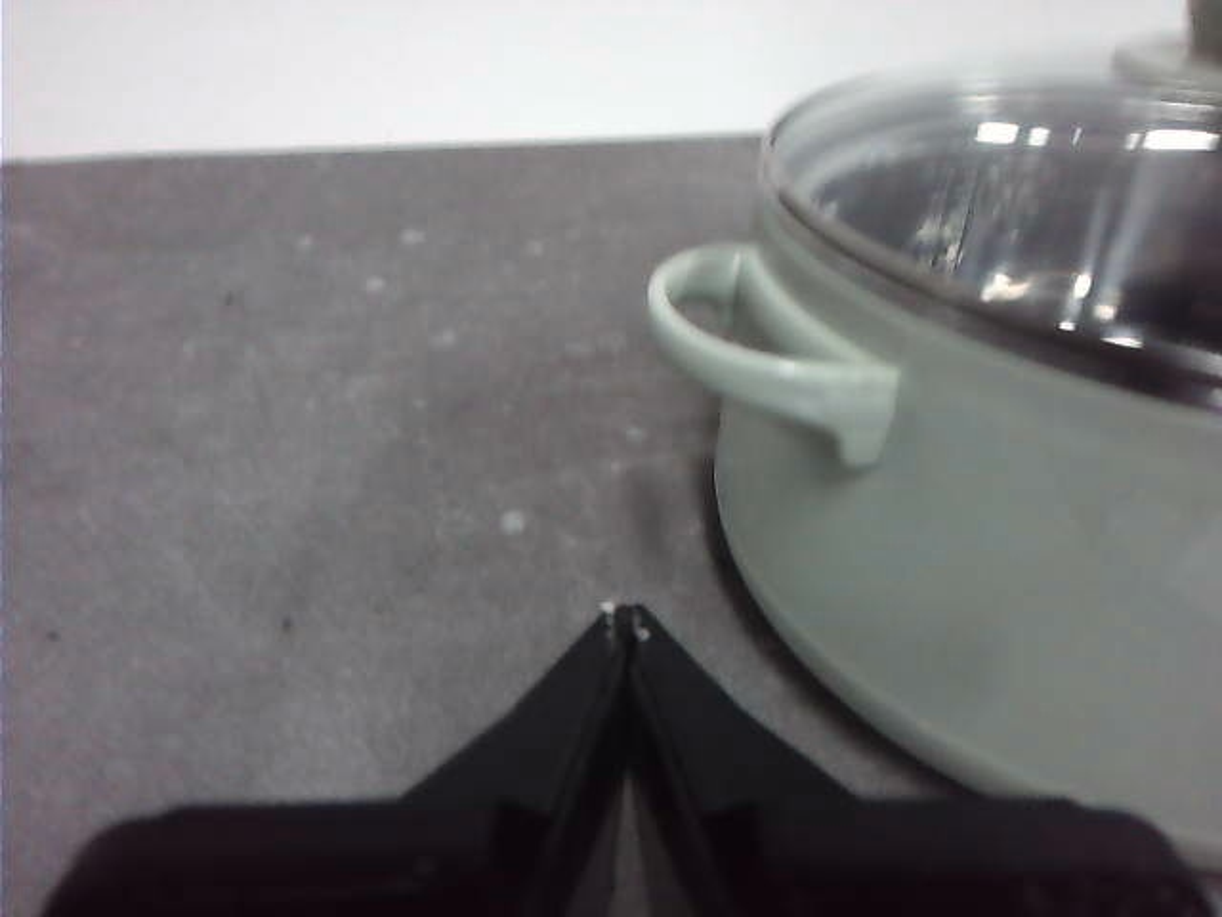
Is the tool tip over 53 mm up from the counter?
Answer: Yep.
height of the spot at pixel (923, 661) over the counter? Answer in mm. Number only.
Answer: 58
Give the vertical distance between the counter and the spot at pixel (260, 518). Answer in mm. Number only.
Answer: 0
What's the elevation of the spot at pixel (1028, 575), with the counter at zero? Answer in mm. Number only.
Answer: 93
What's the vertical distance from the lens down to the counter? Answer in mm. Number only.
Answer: 214
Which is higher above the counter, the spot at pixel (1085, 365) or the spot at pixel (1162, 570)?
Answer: spot at pixel (1085, 365)
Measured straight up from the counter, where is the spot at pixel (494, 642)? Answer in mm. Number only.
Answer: 0
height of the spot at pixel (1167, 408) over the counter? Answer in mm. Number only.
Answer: 135
